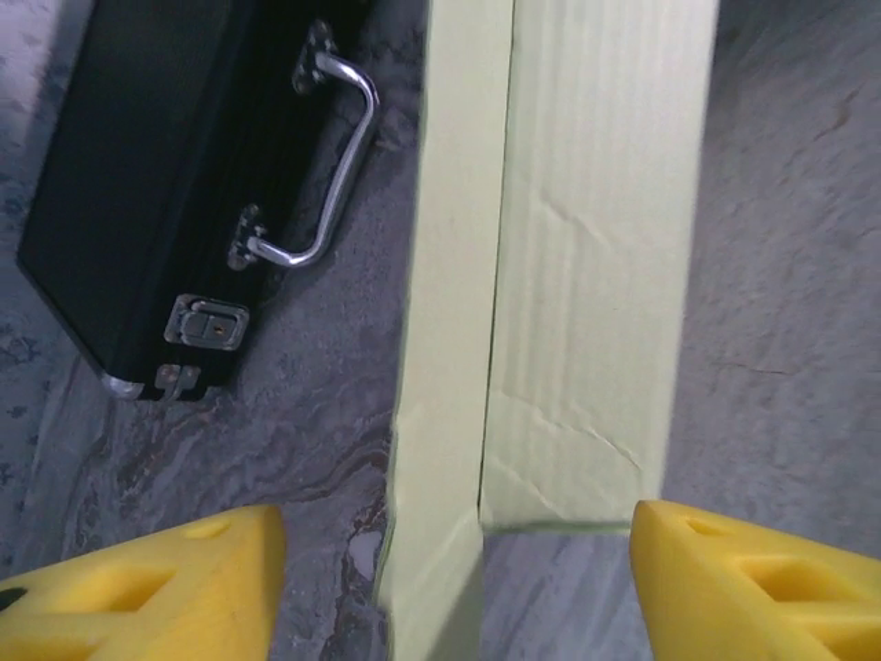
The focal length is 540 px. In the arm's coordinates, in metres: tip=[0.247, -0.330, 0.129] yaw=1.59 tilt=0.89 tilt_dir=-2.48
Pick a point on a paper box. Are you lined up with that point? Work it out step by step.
Paper box: pixel (592, 263)
Going straight down, the gripper lands at: (454, 534)
Error right in the image ~ 0.023 m
Error up in the image ~ 0.048 m
Image right, in the arm's axes = (cos(yaw), sin(yaw)) = (cos(1.59), sin(1.59)) = (-0.019, 1.000)
Image up, in the arm's axes = (-sin(yaw), cos(yaw)) = (-1.000, -0.019)
Move = error right * image right + error up * image up = 0.023 * (-0.019, 1.000) + 0.048 * (-1.000, -0.019) = (-0.048, 0.022) m
Goal = tip + move = (0.247, -0.330) + (-0.048, 0.022) = (0.199, -0.308) m
Length of the move = sqrt((-0.048)**2 + 0.022**2) = 0.053 m
Lined up (within 0.02 m)? 0.053 >= 0.02, so no
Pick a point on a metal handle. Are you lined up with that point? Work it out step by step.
Metal handle: pixel (350, 168)
Going straight down, the gripper lands at: (454, 534)
Error right in the image ~ -0.127 m
Error up in the image ~ 0.152 m
Image right, in the arm's axes = (cos(yaw), sin(yaw)) = (cos(1.59), sin(1.59)) = (-0.019, 1.000)
Image up, in the arm's axes = (-sin(yaw), cos(yaw)) = (-1.000, -0.019)
Move = error right * image right + error up * image up = -0.127 * (-0.019, 1.000) + 0.152 * (-1.000, -0.019) = (-0.150, -0.130) m
Goal = tip + move = (0.247, -0.330) + (-0.150, -0.130) = (0.097, -0.460) m
Length of the move = sqrt((-0.150)**2 + (-0.130)**2) = 0.198 m
Lined up (within 0.02 m)? 0.198 >= 0.02, so no
